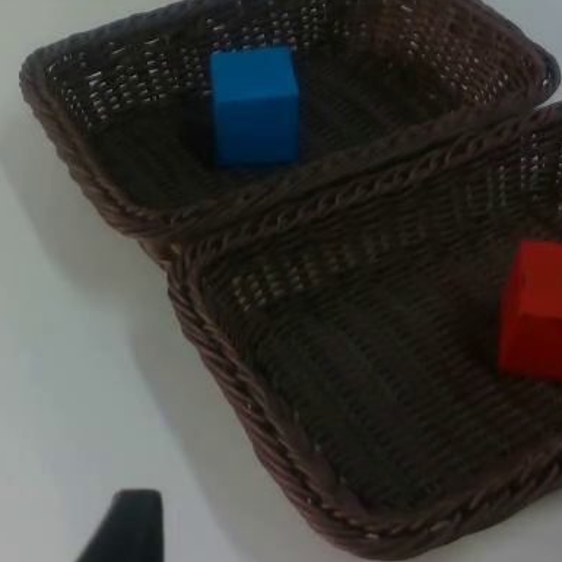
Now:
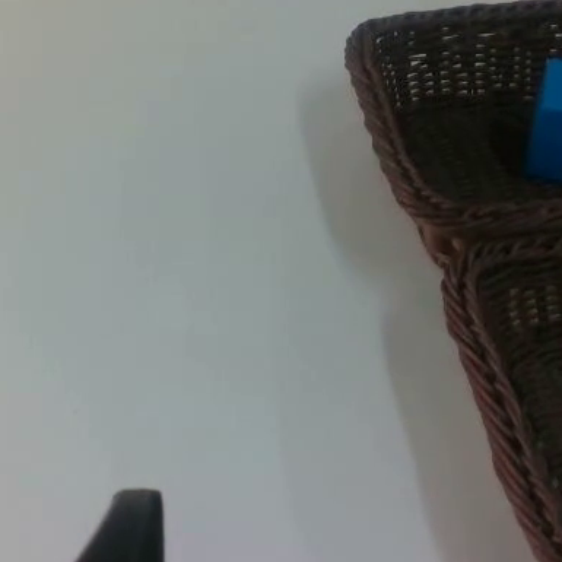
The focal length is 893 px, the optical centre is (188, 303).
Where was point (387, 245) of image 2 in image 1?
[115, 264]
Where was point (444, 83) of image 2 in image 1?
[126, 96]
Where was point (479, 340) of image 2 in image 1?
[213, 338]
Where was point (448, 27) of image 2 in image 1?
[114, 41]
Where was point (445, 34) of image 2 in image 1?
[113, 49]
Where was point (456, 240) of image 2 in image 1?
[172, 244]
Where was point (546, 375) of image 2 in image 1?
[286, 349]
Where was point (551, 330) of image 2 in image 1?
[279, 305]
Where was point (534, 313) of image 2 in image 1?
[260, 294]
